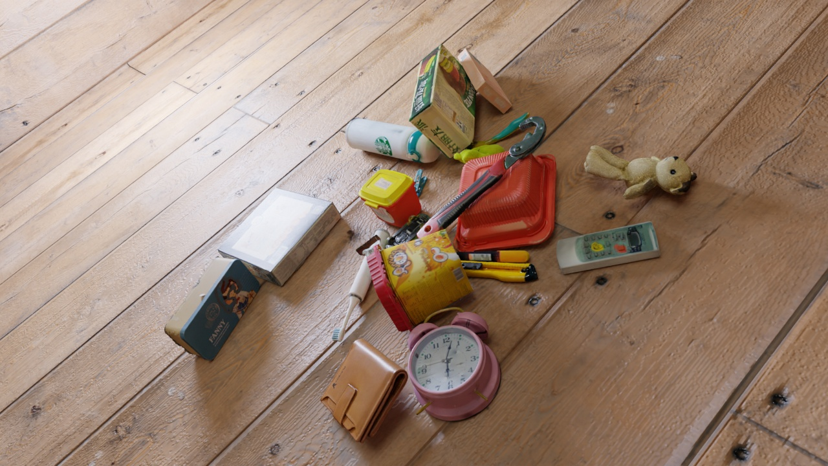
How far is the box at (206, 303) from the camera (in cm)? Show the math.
Edge pixels: (245, 265), (184, 349)
Physical span ≈ 17.9 cm
Span in the image = √((245 − 184)² + (349 − 265)²) = 104 px
Focal length ≈ 590 px
Depth = focal length × physical span / span in the image = 590 × 17.9 / 104 = 101.5 cm
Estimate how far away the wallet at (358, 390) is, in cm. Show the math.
Edge pixels: (385, 355), (341, 425)
Physical span ≈ 11.1 cm
Span in the image = √((385 − 341)² + (425 − 355)²) = 83 px
Depth = focal length × physical span / span in the image = 590 × 11.1 / 83 = 78.9 cm
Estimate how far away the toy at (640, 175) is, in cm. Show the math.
Edge pixels: (583, 164), (695, 179)
Physical span ≈ 16.7 cm
Span in the image = √((695 − 583)² + (179 − 164)²) = 113 px
Depth = focal length × physical span / span in the image = 590 × 16.7 / 113 = 87.2 cm
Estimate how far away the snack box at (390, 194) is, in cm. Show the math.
Edge pixels: (376, 171), (419, 213)
Physical span ≈ 10.6 cm
Span in the image = √((419 − 376)² + (213 − 171)²) = 60 px
Depth = focal length × physical span / span in the image = 590 × 10.6 / 60 = 104.2 cm
